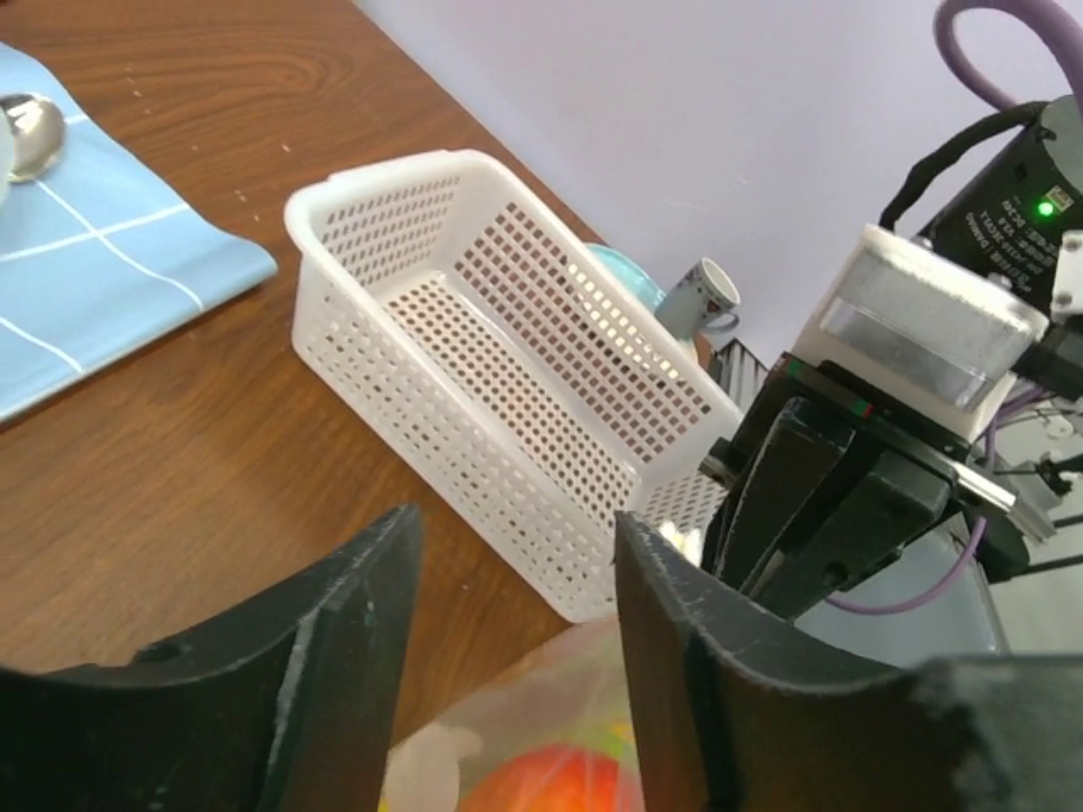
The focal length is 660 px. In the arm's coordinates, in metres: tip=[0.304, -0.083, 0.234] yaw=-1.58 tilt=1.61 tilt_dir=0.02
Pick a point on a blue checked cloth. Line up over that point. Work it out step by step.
Blue checked cloth: pixel (110, 263)
Going straight down, the gripper lands at: (221, 771)
Gap right in the image ≈ -0.150 m
Gap up in the image ≈ 0.246 m
Image right, in the arm's axes = (cos(yaw), sin(yaw)) = (cos(-1.58), sin(-1.58)) = (-0.009, -1.000)
Image up, in the arm's axes = (-sin(yaw), cos(yaw)) = (1.000, -0.009)
Move = gap right × image right + gap up × image up = -0.150 × (-0.009, -1.000) + 0.246 × (1.000, -0.009) = (0.247, 0.148) m
New position = tip + move = (0.304, -0.083) + (0.247, 0.148) = (0.551, 0.065) m
Length of the move = √(0.247² + 0.148²) = 0.288 m
Lined up to begin with (within 0.02 m)? 0.288 ≥ 0.02, so no
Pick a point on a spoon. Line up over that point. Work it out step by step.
Spoon: pixel (36, 119)
Going straight down, the gripper lands at: (221, 771)
Gap right in the image ≈ -0.217 m
Gap up in the image ≈ 0.298 m
Image right, in the arm's axes = (cos(yaw), sin(yaw)) = (cos(-1.58), sin(-1.58)) = (-0.009, -1.000)
Image up, in the arm's axes = (-sin(yaw), cos(yaw)) = (1.000, -0.009)
Move = gap right × image right + gap up × image up = -0.217 × (-0.009, -1.000) + 0.298 × (1.000, -0.009) = (0.300, 0.214) m
New position = tip + move = (0.304, -0.083) + (0.300, 0.214) = (0.604, 0.131) m
Length of the move = √(0.300² + 0.214²) = 0.369 m
Lined up to begin with (within 0.02 m)? 0.369 ≥ 0.02, so no
